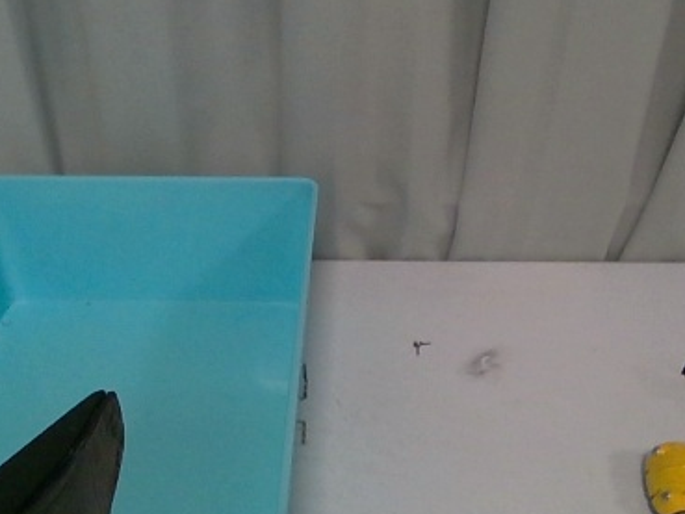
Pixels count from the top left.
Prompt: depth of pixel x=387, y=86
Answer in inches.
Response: Its depth is about 19.9 inches.

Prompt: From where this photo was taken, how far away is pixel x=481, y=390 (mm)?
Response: 484 millimetres or so.

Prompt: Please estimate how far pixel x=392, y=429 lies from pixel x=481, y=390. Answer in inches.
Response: About 2.8 inches apart.

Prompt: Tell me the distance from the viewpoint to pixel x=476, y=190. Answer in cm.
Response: 55.8 centimetres, roughly.

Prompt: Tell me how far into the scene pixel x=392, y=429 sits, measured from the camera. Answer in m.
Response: Its depth is about 0.454 metres.

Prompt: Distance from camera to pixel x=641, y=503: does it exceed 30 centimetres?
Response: yep

